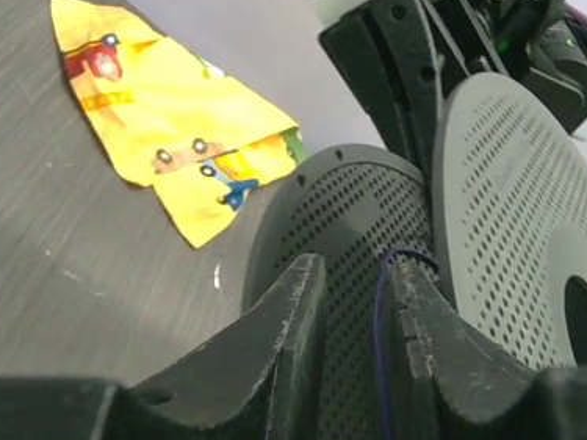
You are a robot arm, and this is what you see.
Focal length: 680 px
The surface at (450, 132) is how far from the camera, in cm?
18.0 cm
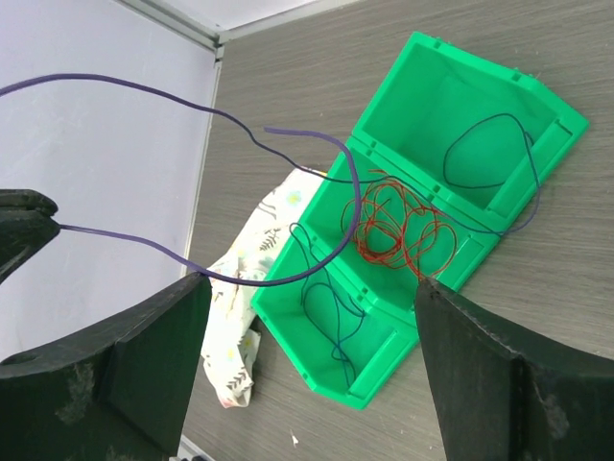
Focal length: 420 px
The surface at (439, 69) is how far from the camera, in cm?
44.6 cm
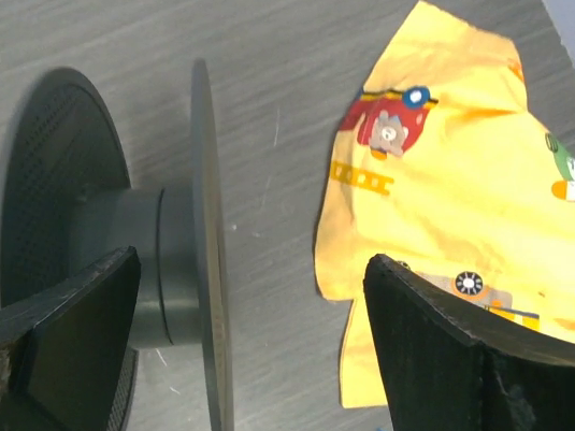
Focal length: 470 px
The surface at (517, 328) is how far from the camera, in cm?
9.1 cm
